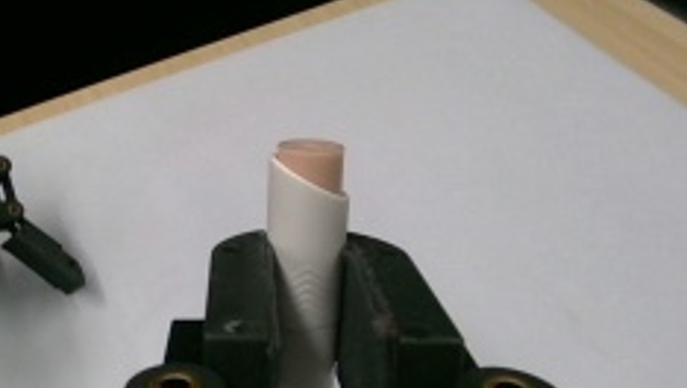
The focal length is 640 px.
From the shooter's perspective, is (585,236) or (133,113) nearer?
(585,236)

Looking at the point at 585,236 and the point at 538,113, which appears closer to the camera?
the point at 585,236

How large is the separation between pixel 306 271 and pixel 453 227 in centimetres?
24.6

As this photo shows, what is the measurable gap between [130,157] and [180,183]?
1.56 inches

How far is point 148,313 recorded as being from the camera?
0.960 feet

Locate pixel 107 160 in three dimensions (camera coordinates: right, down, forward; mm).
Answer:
(-139, -20, 361)

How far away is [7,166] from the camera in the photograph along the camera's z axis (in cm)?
27.8

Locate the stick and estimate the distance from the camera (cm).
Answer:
(300, 271), 9.5 cm

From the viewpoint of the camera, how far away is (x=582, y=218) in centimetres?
33.9

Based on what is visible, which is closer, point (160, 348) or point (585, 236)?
point (160, 348)

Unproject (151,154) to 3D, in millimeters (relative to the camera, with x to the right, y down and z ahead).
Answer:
(-113, -24, 366)

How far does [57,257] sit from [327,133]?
0.555 feet

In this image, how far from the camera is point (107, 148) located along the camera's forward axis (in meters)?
0.37

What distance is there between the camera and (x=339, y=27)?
44.9 cm

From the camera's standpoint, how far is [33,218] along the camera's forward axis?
33.0cm

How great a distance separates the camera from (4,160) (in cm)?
27.7

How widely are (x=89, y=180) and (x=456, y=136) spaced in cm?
21.0

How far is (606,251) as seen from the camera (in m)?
0.33
